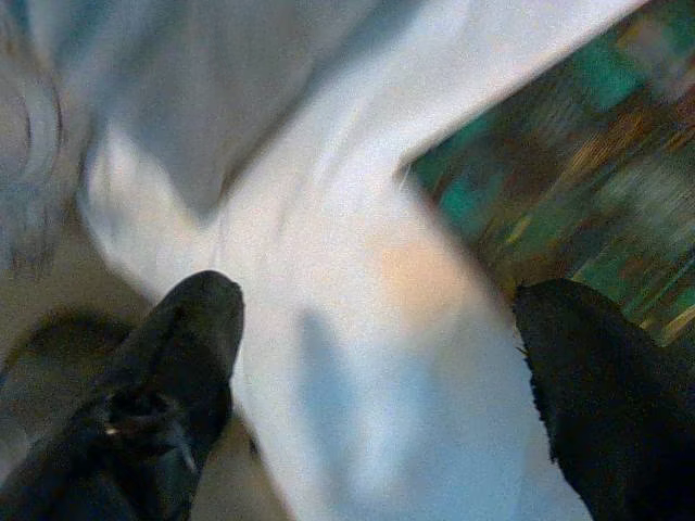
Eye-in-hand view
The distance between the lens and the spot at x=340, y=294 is 15.1 centimetres.
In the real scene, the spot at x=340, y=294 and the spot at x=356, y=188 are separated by 3.8 centimetres, point to point.
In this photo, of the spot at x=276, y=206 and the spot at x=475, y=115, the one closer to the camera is the spot at x=475, y=115.
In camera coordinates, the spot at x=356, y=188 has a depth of 15.5 centimetres.
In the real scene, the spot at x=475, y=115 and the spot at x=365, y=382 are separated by 9.2 centimetres, point to point.
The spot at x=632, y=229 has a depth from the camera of 11.3 centimetres.
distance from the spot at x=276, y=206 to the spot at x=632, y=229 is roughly 11.6 centimetres
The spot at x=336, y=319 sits 15.0 centimetres from the camera.
